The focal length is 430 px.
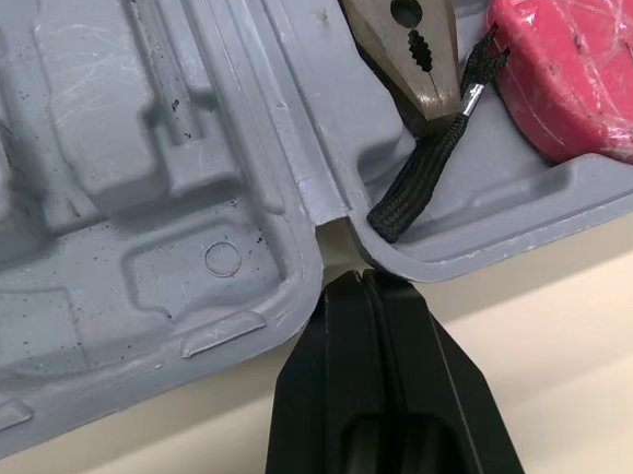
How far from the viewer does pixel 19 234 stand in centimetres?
9.0

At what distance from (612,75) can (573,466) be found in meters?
0.10

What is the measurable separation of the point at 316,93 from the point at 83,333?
0.07 meters

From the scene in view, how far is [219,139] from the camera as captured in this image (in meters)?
0.09

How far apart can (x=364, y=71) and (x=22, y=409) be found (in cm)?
9.4

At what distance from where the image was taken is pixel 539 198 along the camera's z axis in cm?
9.6

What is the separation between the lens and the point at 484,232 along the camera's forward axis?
9.0cm

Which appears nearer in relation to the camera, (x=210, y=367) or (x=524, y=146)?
(x=210, y=367)

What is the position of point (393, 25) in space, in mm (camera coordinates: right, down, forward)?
(18, -49, 98)

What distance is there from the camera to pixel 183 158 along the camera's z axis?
0.10 metres

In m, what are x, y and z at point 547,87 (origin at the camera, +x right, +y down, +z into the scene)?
(0.053, -0.034, 0.097)

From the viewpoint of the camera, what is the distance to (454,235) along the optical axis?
9.0 cm

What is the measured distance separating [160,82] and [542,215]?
0.297 ft

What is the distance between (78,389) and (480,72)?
0.369 feet

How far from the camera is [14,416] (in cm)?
7.5

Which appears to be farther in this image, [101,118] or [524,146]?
[524,146]

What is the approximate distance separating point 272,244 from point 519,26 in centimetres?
7.8

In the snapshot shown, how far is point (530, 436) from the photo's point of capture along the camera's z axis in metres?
0.10

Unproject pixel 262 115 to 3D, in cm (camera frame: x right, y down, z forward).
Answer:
(-1.1, -2.5, 9.1)

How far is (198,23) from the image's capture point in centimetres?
9.4
